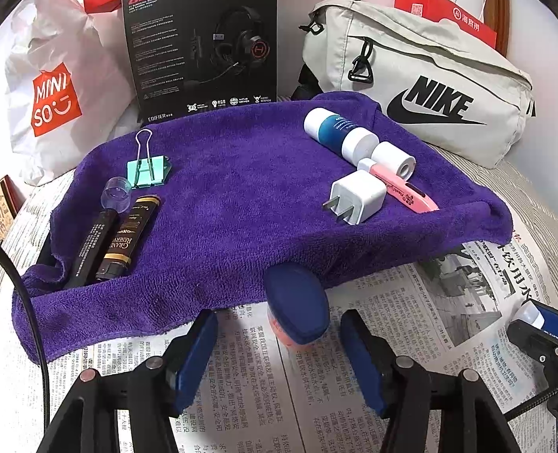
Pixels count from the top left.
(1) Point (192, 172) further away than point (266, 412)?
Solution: Yes
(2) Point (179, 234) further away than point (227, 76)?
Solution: No
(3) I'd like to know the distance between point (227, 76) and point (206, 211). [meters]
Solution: 0.243 metres
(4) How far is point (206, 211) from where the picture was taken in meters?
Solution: 0.171 metres
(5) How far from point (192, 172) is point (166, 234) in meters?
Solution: 0.077 metres
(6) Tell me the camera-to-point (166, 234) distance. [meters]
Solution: 0.156 metres
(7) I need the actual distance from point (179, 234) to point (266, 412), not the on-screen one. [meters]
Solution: 0.121 metres
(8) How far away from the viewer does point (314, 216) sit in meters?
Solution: 0.166 metres
